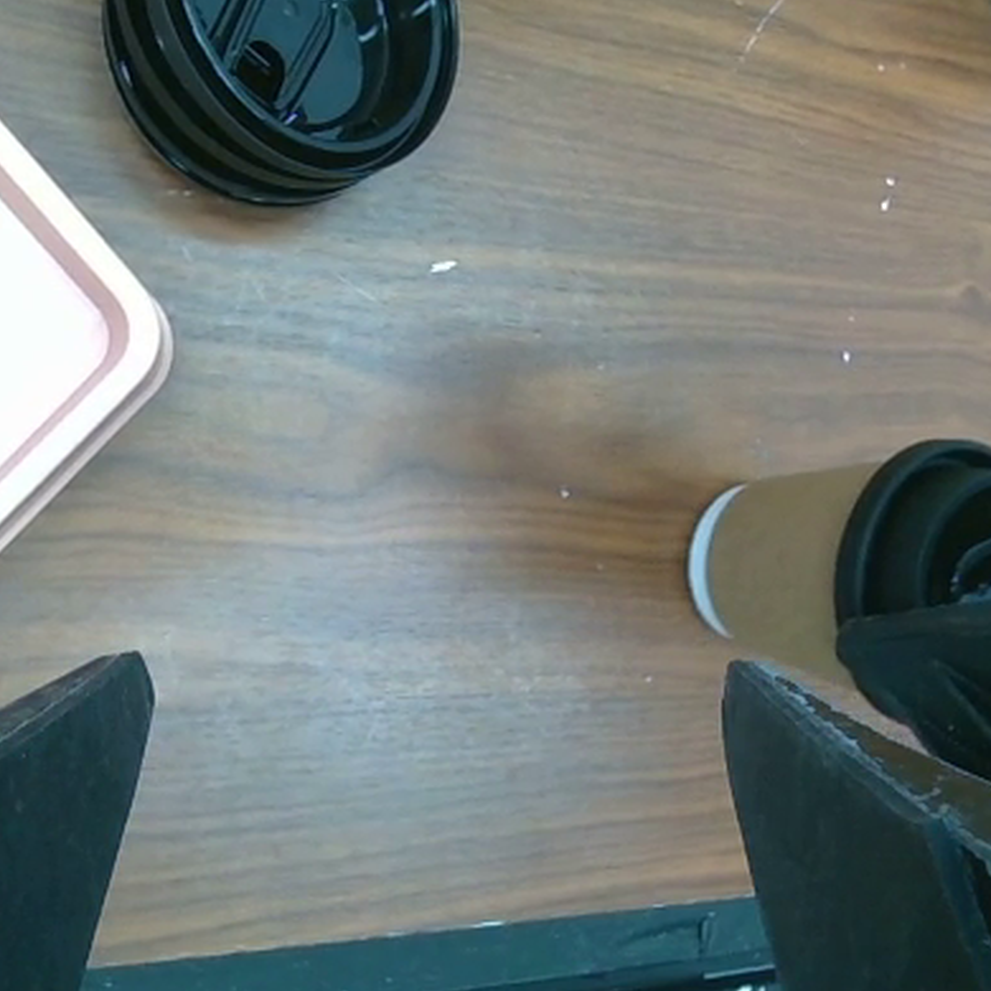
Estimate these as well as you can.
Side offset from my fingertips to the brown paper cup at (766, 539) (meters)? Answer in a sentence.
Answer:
The left-right offset of the brown paper cup at (766, 539) with respect to the end effector is 0.102 meters to the right.
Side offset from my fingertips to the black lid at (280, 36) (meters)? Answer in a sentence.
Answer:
The left-right offset of the black lid at (280, 36) with respect to the end effector is 0.044 meters to the left.
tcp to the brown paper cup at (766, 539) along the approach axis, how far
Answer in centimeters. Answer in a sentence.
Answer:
To be level with the brown paper cup at (766, 539), the gripper must still advance 13.3 centimeters.
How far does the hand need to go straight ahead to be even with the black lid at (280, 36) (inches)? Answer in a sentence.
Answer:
The approach depth from the fingertips to the black lid at (280, 36) is about 7.3 inches.
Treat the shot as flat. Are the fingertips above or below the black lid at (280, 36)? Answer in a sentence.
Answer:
In the shot, the fingertips are below the black lid at (280, 36).
